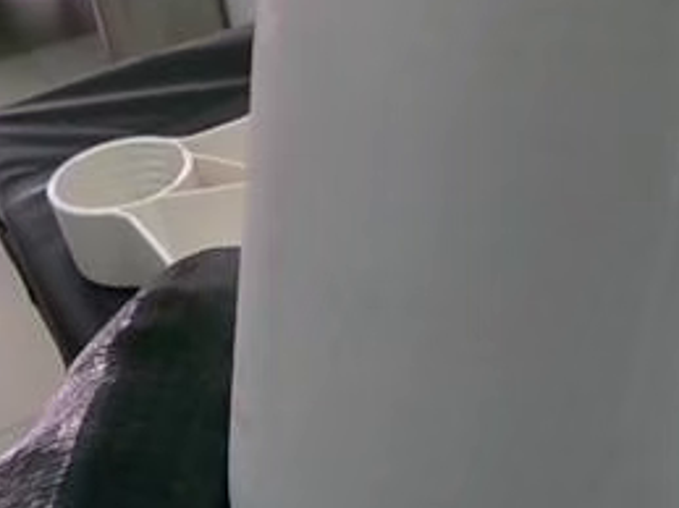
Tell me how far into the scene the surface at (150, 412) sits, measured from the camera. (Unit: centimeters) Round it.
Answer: 6 cm or so.
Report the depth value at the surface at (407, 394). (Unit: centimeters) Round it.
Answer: It's about 5 cm away.
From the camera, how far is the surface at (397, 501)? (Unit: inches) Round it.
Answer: About 2 in.
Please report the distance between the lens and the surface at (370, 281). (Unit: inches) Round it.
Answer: It's about 2 in away.
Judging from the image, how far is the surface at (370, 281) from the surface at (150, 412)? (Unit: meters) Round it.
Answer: roughly 0.02 m
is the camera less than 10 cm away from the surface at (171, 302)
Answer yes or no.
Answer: Yes.
